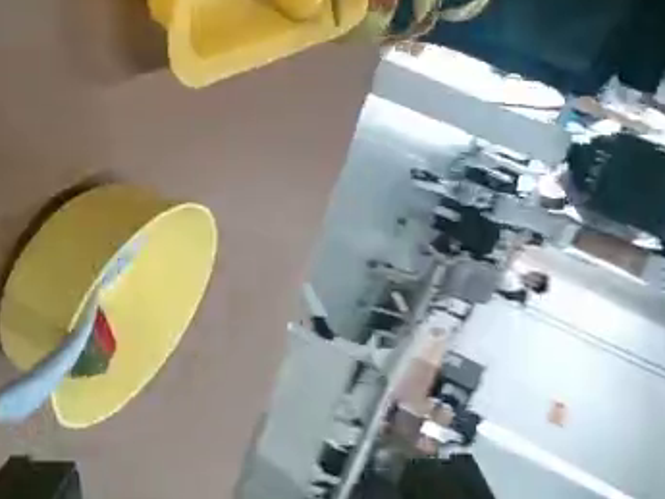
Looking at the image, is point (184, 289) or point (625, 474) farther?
point (625, 474)

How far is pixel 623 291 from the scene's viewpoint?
6.966 m

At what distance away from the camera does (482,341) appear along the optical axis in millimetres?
6391

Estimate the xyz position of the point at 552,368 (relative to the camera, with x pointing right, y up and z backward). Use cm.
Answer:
(182.9, -99.7, -634.8)

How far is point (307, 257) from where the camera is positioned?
75.4 cm

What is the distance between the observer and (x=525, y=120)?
7.167ft

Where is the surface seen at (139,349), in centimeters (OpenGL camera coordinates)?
(-10.1, -5.3, -38.8)

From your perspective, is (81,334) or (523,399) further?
(523,399)

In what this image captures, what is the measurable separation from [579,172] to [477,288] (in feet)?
12.220

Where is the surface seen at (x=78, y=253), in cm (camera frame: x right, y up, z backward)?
(-10.3, -0.2, -29.8)

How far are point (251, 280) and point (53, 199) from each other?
0.313m

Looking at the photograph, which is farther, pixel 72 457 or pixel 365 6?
pixel 72 457

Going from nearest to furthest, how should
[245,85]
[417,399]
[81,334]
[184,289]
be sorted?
[81,334], [184,289], [245,85], [417,399]

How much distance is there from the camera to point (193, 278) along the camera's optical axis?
395mm

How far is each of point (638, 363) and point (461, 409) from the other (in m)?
4.344

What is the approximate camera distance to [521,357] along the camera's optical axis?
250.55 inches

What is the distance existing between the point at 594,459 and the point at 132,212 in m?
6.219

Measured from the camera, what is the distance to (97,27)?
299 mm

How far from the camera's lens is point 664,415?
6.244 meters

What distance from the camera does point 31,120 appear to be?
28.7 cm

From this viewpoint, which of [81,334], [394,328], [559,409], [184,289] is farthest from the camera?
[559,409]

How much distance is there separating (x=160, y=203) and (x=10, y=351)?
93mm

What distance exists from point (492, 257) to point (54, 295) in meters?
5.828
